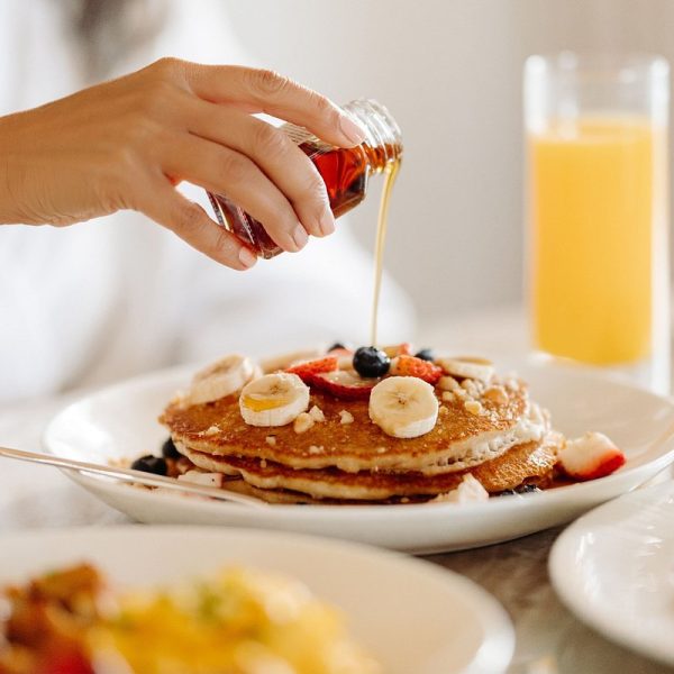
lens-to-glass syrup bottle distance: 64.6cm
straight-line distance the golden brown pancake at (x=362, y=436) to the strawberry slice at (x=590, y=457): 9.1cm
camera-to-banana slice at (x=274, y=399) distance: 62.0cm
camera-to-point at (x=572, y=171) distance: 94.6cm
